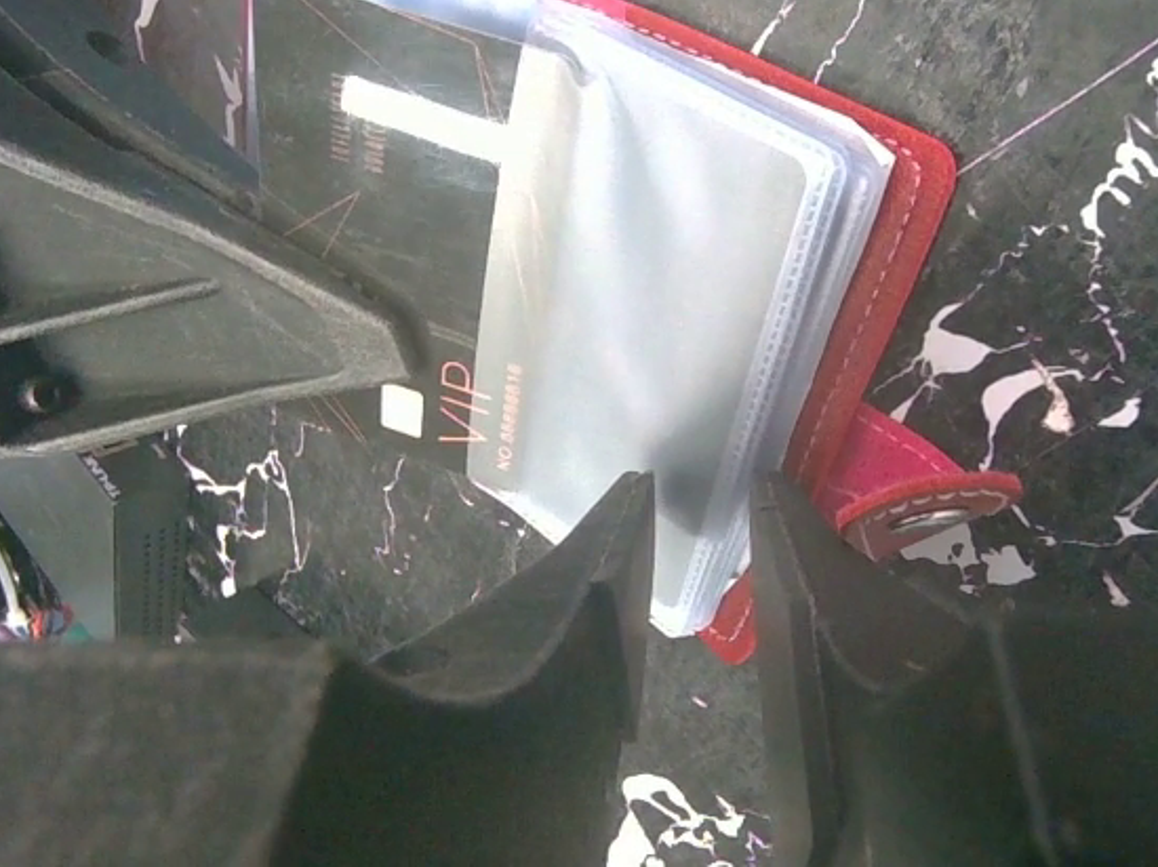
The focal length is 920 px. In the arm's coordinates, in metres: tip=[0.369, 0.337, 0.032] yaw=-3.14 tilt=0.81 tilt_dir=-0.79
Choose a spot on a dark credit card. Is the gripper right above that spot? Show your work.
Dark credit card: pixel (377, 173)
Spot straight below the gripper: (702, 487)
Gap right in the picture ≈ -0.060 m
Gap up in the picture ≈ 0.048 m
Picture right, in the arm's axes = (cos(yaw), sin(yaw)) = (cos(-3.14), sin(-3.14)) = (-1.000, -0.002)
Picture up, in the arm's axes = (-sin(yaw), cos(yaw)) = (0.002, -1.000)
Move = gap right · picture right + gap up · picture up = -0.060 · (-1.000, -0.002) + 0.048 · (0.002, -1.000) = (0.060, -0.048) m
New position = tip + move = (0.369, 0.337) + (0.060, -0.048) = (0.429, 0.289) m
Distance to move = √(0.060² + (-0.048)²) = 0.077 m
Lined up (within 0.02 m)? 0.077 ≥ 0.02, so no
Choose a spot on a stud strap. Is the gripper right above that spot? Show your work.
Stud strap: pixel (914, 499)
Spot straight below the gripper: (702, 487)
Gap right in the picture ≈ 0.034 m
Gap up in the picture ≈ 0.005 m
Picture right, in the arm's axes = (cos(yaw), sin(yaw)) = (cos(-3.14), sin(-3.14)) = (-1.000, -0.002)
Picture up, in the arm's axes = (-sin(yaw), cos(yaw)) = (0.002, -1.000)
Move = gap right · picture right + gap up · picture up = 0.034 · (-1.000, -0.002) + 0.005 · (0.002, -1.000) = (-0.034, -0.005) m
New position = tip + move = (0.369, 0.337) + (-0.034, -0.005) = (0.335, 0.332) m
Distance to move = √((-0.034)² + (-0.005)²) = 0.034 m
Lined up (within 0.02 m)? 0.034 ≥ 0.02, so no
